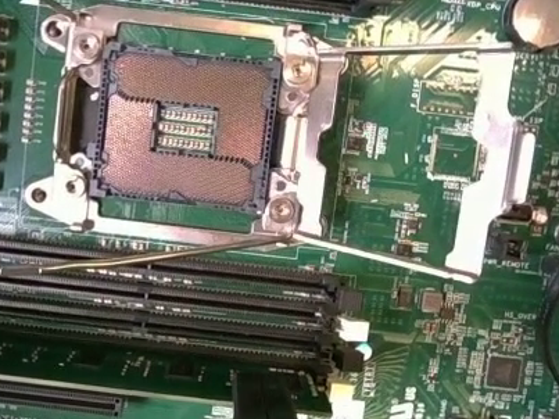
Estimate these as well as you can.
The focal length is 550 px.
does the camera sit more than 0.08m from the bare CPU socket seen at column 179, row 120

Yes.

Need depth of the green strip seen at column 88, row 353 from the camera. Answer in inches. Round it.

About 7in from the camera.

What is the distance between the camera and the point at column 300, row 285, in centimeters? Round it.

Depth: 19cm.

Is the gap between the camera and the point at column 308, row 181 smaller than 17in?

Yes.

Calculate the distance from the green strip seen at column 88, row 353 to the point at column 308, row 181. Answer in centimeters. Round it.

Roughly 9cm in a straight line.

